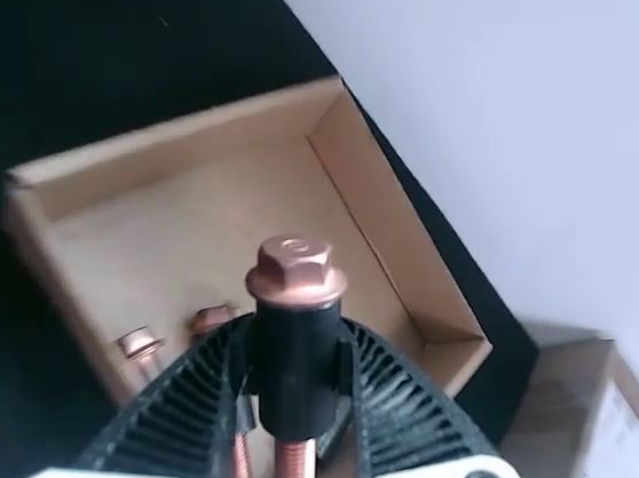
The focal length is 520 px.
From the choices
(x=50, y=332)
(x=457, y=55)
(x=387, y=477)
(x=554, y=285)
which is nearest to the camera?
(x=387, y=477)

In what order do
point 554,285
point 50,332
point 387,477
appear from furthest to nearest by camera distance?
point 554,285, point 50,332, point 387,477

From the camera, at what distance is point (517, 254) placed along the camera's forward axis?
1.064 ft

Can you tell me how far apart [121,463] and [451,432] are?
54 mm

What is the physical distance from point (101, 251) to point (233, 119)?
7.4 cm

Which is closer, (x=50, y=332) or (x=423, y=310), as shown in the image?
(x=50, y=332)

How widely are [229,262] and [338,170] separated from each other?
0.081 meters

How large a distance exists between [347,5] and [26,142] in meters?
0.180

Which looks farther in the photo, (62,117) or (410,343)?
(410,343)

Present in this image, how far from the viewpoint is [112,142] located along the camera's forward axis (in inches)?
6.93

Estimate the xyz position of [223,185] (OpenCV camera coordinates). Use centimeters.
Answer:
(-4.5, -2.5, 24.5)

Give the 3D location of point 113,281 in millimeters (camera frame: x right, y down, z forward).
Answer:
(-80, 17, 203)

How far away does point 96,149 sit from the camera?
0.172 meters

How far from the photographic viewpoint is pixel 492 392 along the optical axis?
0.316 metres

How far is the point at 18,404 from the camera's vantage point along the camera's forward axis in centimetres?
17.6

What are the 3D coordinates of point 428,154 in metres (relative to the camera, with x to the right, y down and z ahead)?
(0.066, -0.051, 0.315)

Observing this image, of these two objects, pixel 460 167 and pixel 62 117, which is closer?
pixel 62 117

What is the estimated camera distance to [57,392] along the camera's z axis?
184 millimetres

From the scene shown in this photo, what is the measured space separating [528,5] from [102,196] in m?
0.208

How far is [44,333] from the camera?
0.187 m

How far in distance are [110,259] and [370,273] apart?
134 mm

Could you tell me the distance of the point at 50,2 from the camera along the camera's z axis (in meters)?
0.229

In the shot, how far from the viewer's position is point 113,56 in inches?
9.36
